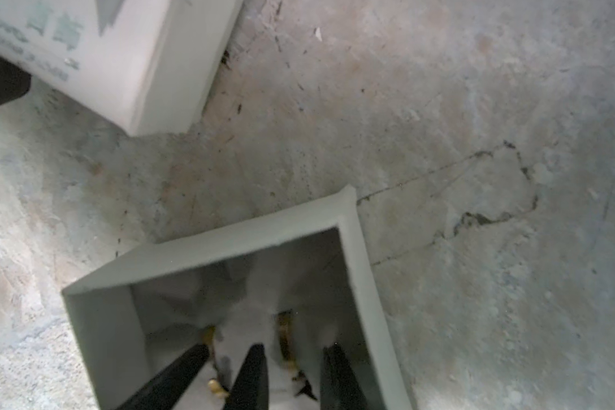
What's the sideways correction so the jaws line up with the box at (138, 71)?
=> Left 3.4 centimetres.
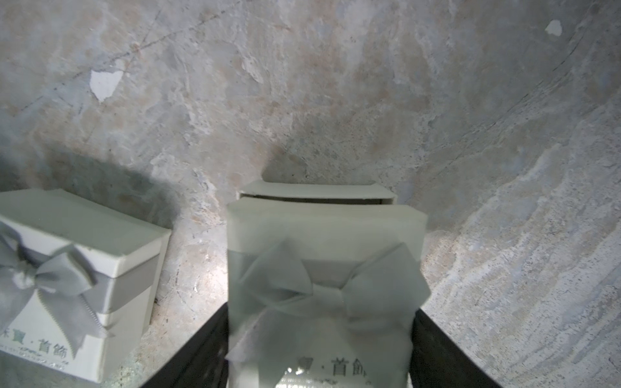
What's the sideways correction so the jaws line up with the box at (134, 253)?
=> Left 9.3 centimetres.
